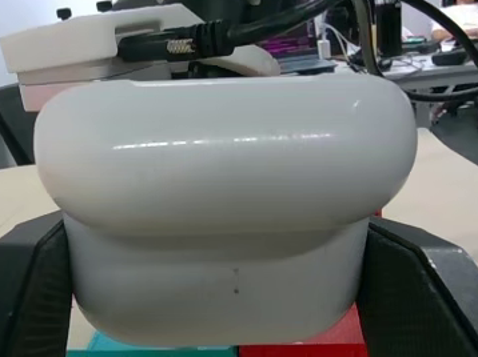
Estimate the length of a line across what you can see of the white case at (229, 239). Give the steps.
True span ≈ 4.3 cm
Endpoints: (223, 80), (233, 344)
Span in pixels = sqrt((233 - 223)^2 + (344 - 80)^2) = 264 px
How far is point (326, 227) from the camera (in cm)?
7.8
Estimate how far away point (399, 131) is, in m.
0.074
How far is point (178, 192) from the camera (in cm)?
7.2
